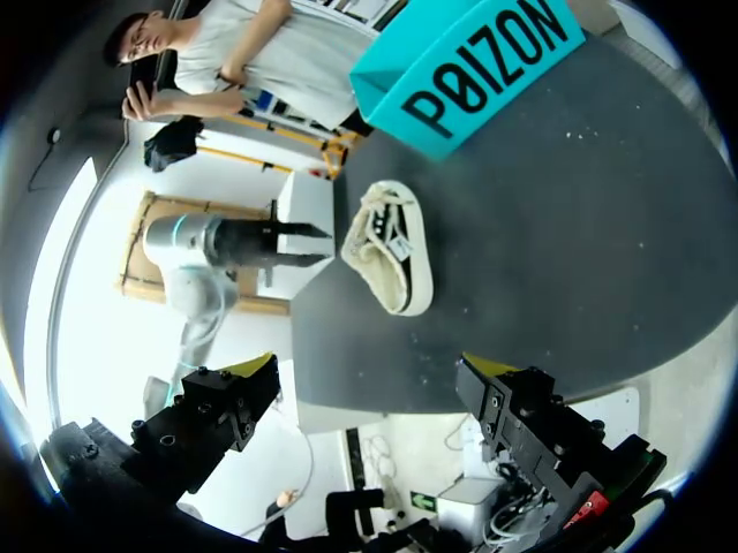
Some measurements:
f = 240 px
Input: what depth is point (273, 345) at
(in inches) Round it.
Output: 63 inches
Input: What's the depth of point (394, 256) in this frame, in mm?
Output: 350 millimetres
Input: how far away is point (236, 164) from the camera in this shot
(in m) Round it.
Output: 1.88 metres
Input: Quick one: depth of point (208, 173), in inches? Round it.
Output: 67 inches
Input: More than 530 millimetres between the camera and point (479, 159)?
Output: no
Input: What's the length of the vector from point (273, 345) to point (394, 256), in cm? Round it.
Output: 153 centimetres
